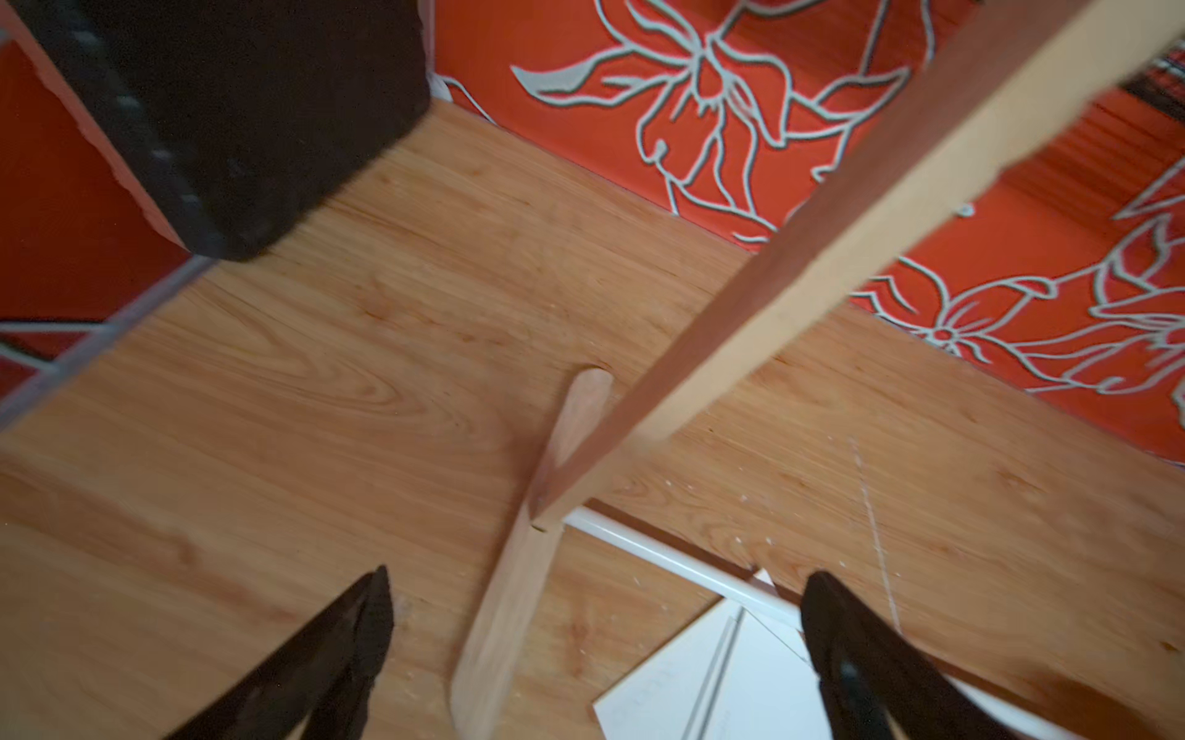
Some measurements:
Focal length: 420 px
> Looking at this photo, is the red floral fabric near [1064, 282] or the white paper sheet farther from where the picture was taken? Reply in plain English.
Comparing the white paper sheet and the red floral fabric near [1064, 282], the more distant object is the red floral fabric.
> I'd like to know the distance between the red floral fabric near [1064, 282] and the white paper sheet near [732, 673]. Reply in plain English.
Measured in 3D, the distance from the red floral fabric near [1064, 282] to the white paper sheet near [732, 673] is 0.542 meters.
